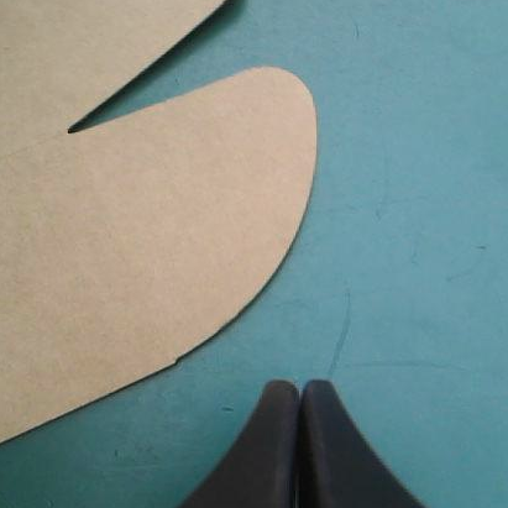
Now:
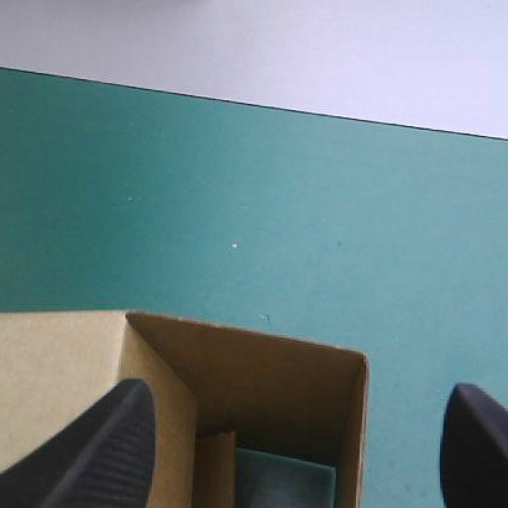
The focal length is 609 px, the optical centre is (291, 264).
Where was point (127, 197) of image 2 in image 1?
out of view
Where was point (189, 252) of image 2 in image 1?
out of view
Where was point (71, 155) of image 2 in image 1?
out of view
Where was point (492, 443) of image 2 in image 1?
on the gripper
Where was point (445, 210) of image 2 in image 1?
out of view
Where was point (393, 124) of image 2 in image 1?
out of view
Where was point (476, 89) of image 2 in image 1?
out of view
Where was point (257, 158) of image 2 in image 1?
out of view
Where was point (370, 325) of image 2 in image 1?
out of view
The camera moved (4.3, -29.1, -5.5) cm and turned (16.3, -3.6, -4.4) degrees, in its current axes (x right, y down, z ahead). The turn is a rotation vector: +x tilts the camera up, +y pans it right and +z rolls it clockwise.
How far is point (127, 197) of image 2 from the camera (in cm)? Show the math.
Same point in image 1: out of view, so can't triangulate
Estimated depth ≈ 51.7 cm
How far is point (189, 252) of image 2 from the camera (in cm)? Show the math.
Same point in image 1: out of view, so can't triangulate
Estimated depth ≈ 49.1 cm
